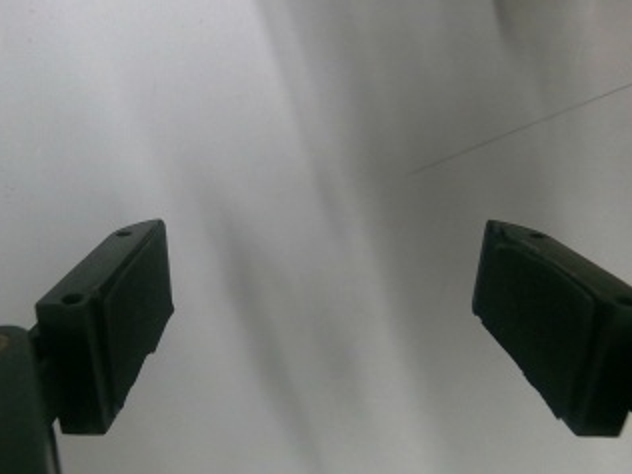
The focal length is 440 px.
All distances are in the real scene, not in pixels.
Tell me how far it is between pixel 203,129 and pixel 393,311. About 90 mm, straight-line.
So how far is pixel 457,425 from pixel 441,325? It comes to 46 mm.
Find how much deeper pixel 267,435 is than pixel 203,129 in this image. That's about 33 mm.
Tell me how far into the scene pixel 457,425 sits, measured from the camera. Its depth is about 177 mm.
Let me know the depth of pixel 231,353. That's 152 mm.
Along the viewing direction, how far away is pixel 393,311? About 158 mm from the camera.
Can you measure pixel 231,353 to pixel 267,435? They're about 38 mm apart.
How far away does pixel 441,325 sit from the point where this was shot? I'd estimate 163 mm.
